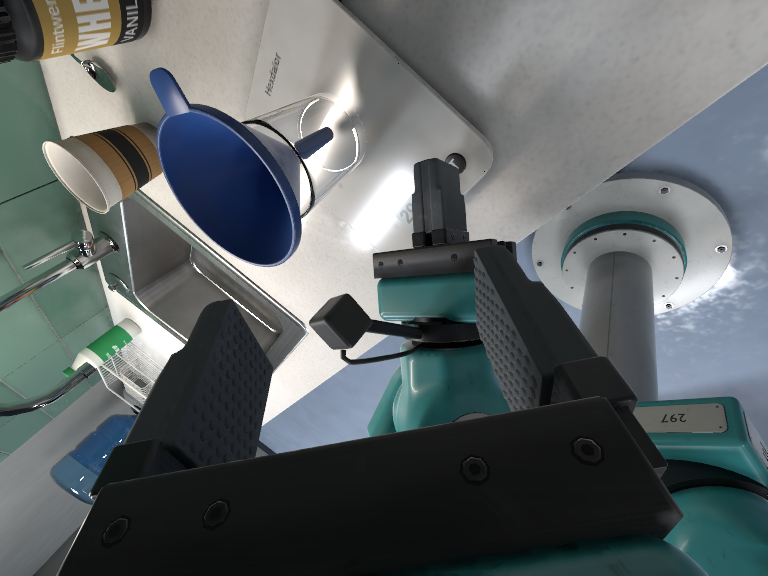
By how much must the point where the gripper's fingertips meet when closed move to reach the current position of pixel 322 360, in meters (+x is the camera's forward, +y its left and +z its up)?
(0.554, 0.110, -0.129)

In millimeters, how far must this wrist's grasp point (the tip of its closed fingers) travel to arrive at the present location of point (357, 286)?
362

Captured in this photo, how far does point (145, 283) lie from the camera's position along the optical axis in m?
0.947

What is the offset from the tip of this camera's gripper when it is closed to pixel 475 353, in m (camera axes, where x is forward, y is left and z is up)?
(0.110, -0.069, -0.034)

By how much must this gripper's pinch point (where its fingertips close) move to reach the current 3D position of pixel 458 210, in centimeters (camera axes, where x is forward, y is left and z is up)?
(13.7, -6.3, 6.7)

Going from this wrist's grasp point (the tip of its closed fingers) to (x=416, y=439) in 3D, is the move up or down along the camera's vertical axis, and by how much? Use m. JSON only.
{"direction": "down", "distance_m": 0.017}

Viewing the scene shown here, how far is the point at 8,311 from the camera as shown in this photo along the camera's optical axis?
78.2 centimetres

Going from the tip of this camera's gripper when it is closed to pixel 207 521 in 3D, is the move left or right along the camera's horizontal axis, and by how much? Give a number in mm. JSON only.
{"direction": "left", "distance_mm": 21}

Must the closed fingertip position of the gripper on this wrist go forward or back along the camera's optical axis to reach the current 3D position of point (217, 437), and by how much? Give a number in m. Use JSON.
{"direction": "back", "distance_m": 0.033}

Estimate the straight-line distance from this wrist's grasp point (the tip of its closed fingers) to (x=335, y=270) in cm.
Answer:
36.7

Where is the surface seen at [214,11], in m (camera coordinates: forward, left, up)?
(0.330, 0.156, 0.254)

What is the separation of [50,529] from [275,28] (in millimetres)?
4283

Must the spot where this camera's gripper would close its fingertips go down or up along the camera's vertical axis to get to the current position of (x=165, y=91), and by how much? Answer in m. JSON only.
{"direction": "up", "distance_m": 0.121}

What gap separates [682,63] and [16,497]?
8.724 feet

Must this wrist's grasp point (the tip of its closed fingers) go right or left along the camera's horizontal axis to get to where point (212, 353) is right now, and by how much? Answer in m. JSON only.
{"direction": "left", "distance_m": 0.042}

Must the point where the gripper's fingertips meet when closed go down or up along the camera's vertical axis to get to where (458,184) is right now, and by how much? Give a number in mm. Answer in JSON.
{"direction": "up", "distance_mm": 89}

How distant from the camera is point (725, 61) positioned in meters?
0.205

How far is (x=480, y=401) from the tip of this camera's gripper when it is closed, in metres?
0.145

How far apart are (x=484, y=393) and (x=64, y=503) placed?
147.62 inches

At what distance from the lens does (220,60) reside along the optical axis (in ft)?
1.185
